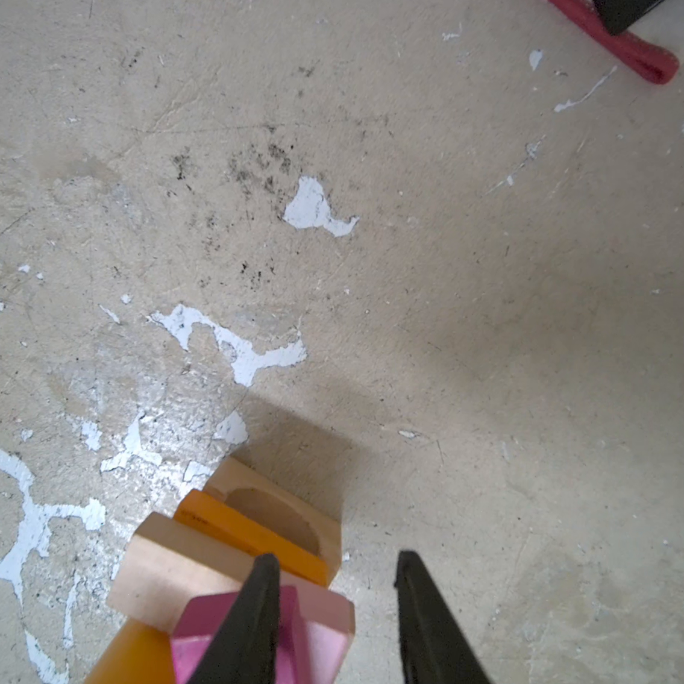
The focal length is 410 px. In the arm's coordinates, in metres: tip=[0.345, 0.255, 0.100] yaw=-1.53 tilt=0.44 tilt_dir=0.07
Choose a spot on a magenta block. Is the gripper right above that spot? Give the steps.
Magenta block: pixel (301, 651)
Spot straight below the gripper: (333, 462)
Error right in the image ≈ -0.008 m
Error up in the image ≈ -0.020 m
Image right, in the arm's axes = (cos(yaw), sin(yaw)) = (cos(-1.53), sin(-1.53)) = (0.041, -0.999)
Image up, in the arm's axes = (-sin(yaw), cos(yaw)) = (0.999, 0.041)
Move = error right × image right + error up × image up = -0.008 × (0.041, -0.999) + (-0.020) × (0.999, 0.041) = (-0.020, 0.007) m
Target = tip + move = (0.345, 0.255) + (-0.020, 0.007) = (0.325, 0.262) m
Distance to move = √((-0.020)² + 0.007²) = 0.021 m
Lined up (within 0.02 m)? 0.021 ≥ 0.02, so no
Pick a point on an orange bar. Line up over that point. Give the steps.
Orange bar: pixel (252, 537)
Spot straight below the gripper: (333, 462)
Error right in the image ≈ -0.029 m
Error up in the image ≈ -0.013 m
Image right, in the arm's axes = (cos(yaw), sin(yaw)) = (cos(-1.53), sin(-1.53)) = (0.041, -0.999)
Image up, in the arm's axes = (-sin(yaw), cos(yaw)) = (0.999, 0.041)
Move = error right × image right + error up × image up = -0.029 × (0.041, -0.999) + (-0.013) × (0.999, 0.041) = (-0.014, 0.028) m
Target = tip + move = (0.345, 0.255) + (-0.014, 0.028) = (0.331, 0.283) m
Distance to move = √((-0.014)² + 0.028²) = 0.031 m
Lined up already (within 0.02 m)? 0.031 ≥ 0.02, so no
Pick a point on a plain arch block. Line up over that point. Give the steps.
Plain arch block: pixel (276, 507)
Spot straight below the gripper: (333, 462)
Error right in the image ≈ -0.024 m
Error up in the image ≈ -0.013 m
Image right, in the arm's axes = (cos(yaw), sin(yaw)) = (cos(-1.53), sin(-1.53)) = (0.041, -0.999)
Image up, in the arm's axes = (-sin(yaw), cos(yaw)) = (0.999, 0.041)
Move = error right × image right + error up × image up = -0.024 × (0.041, -0.999) + (-0.013) × (0.999, 0.041) = (-0.014, 0.023) m
Target = tip + move = (0.345, 0.255) + (-0.014, 0.023) = (0.331, 0.278) m
Distance to move = √((-0.014)² + 0.023²) = 0.027 m
Lined up already (within 0.02 m)? 0.027 ≥ 0.02, so no
